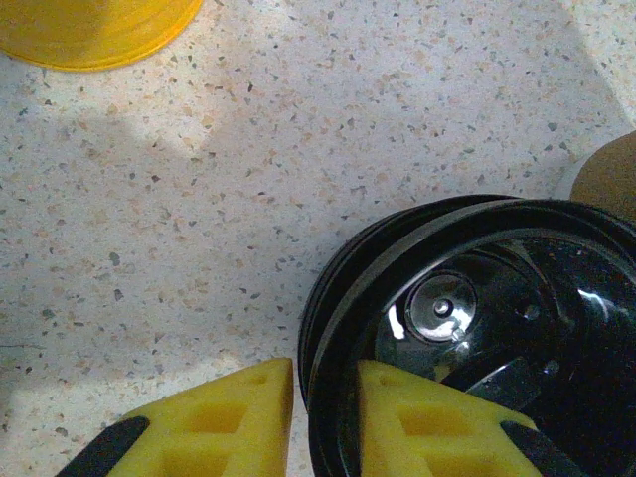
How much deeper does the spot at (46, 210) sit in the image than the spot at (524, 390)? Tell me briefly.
About 23 mm.
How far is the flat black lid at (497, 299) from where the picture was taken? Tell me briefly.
104 mm or so.
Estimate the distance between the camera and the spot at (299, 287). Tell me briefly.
It's 135 mm away.
